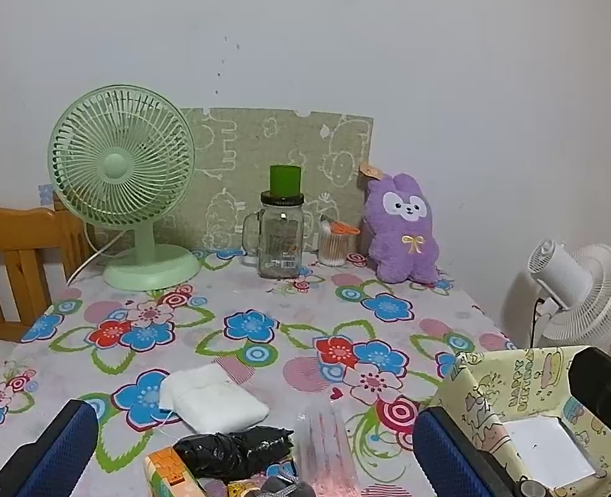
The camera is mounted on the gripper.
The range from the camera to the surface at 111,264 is 613 millimetres.
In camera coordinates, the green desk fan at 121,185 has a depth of 477 millimetres.
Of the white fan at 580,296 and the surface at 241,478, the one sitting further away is the white fan at 580,296.
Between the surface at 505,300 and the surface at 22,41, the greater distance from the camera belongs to the surface at 505,300.
